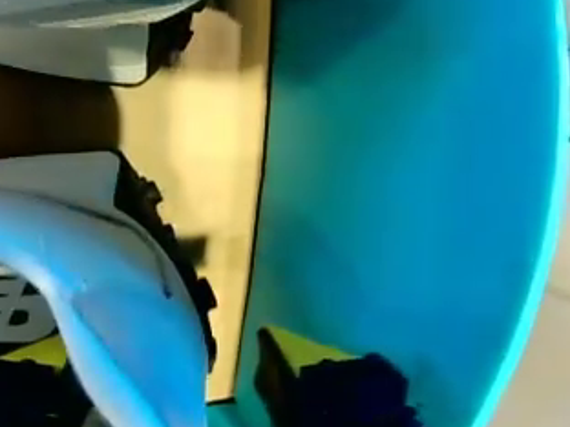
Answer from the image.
The estimated distance from the surface at [99, 232] to the surface at [152, 92] is 3.5 inches.
The Euclidean distance from the teal shoebox at [402, 101] to the surface at [262, 92] measures 3.3 inches.
The camera sees the surface at [152, 92] at a depth of 5.9 inches.
The depth of the teal shoebox at [402, 101] is 4.4 inches.
The surface at [486, 57] lies at roughly 3.3 inches from the camera.
Looking through the camera, the surface at [496, 216] is about 3.4 inches away.
When the surface at [125, 260] and the surface at [262, 92] are compared by distance to the camera, the closer is the surface at [125, 260].
The surface at [380, 258] is at a depth of 4.7 inches.
